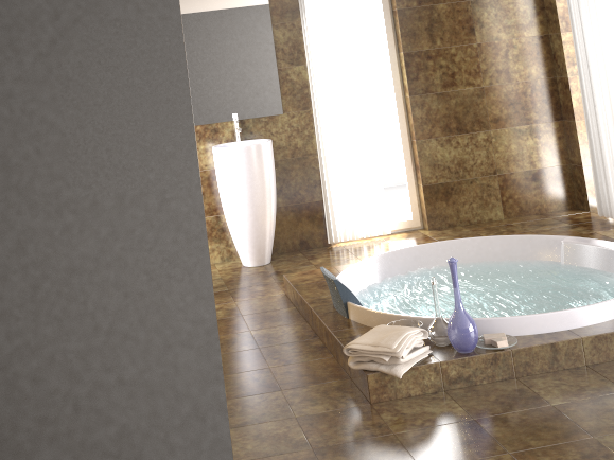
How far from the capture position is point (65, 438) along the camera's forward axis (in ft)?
11.6

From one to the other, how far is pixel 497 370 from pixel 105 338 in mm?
1868

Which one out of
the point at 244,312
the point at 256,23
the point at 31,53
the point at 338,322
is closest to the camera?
the point at 31,53

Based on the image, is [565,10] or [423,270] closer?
[423,270]

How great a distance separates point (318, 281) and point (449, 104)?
2.33 meters

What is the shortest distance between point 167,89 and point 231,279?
3.59 m

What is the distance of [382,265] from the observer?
20.1ft

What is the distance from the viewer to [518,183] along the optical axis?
7.85m

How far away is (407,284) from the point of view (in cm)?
589

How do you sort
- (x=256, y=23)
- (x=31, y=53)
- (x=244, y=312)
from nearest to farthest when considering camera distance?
(x=31, y=53), (x=244, y=312), (x=256, y=23)

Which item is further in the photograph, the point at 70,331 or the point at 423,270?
the point at 423,270

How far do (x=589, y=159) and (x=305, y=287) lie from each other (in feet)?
9.94

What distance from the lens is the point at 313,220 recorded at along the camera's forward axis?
297 inches

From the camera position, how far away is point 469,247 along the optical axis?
20.8 feet

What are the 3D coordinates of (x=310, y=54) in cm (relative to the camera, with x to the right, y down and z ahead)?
(4, -135, 729)

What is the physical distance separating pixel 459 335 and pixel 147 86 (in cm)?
191

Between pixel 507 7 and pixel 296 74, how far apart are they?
187cm

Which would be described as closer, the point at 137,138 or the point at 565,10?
the point at 137,138

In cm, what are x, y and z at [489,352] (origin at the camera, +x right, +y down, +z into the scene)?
(80, 51, 450)

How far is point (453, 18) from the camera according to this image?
24.7ft

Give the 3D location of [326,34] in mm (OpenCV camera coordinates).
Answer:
(173, -1519, 7295)

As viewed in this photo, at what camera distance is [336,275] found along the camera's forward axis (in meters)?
6.16

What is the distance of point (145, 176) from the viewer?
3.44m
